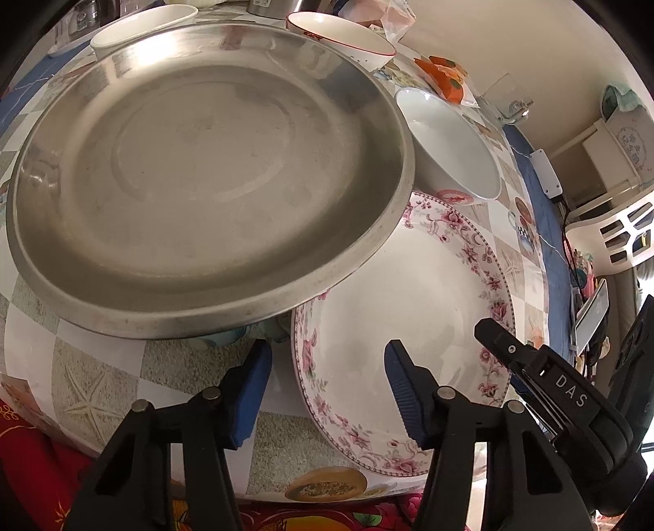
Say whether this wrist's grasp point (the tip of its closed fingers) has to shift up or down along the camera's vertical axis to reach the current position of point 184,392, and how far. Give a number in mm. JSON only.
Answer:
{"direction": "down", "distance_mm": 22}

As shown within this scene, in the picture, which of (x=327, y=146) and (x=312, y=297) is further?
(x=327, y=146)

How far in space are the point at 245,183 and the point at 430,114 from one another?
18.0cm

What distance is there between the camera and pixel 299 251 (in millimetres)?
107

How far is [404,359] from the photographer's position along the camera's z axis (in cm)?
9.9

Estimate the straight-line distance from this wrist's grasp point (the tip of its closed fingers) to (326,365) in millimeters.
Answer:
11

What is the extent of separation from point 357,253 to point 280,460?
11.6cm

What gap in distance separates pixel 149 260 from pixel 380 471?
149 mm

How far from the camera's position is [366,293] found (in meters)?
0.147

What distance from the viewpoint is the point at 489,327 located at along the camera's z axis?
0.475ft

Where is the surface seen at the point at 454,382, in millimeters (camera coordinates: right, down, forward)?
(93, 74, 154)

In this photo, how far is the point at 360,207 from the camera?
114mm

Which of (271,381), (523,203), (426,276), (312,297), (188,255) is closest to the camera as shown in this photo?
(312,297)

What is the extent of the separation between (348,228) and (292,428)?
4.17 inches

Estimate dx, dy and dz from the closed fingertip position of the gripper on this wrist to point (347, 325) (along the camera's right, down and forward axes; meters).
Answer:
(0.012, -0.010, 0.008)

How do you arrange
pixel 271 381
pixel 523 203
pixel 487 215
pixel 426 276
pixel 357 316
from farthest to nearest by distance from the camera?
pixel 523 203 > pixel 487 215 > pixel 426 276 > pixel 357 316 > pixel 271 381

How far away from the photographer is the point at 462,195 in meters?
0.143

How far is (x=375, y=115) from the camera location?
0.131 metres

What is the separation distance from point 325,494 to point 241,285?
0.136 m

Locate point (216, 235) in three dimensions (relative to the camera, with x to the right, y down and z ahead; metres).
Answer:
(-0.049, -0.020, 0.104)

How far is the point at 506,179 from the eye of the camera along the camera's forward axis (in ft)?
0.932

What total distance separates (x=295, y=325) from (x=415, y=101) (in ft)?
0.662

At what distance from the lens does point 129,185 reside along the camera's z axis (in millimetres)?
91

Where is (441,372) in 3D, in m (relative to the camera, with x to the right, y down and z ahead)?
(0.080, 0.064, 0.153)

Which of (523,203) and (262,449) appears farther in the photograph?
(523,203)

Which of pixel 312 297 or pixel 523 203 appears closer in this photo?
pixel 312 297

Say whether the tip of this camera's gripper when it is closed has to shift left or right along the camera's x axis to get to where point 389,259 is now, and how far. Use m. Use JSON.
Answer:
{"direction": "right", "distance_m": 0.041}
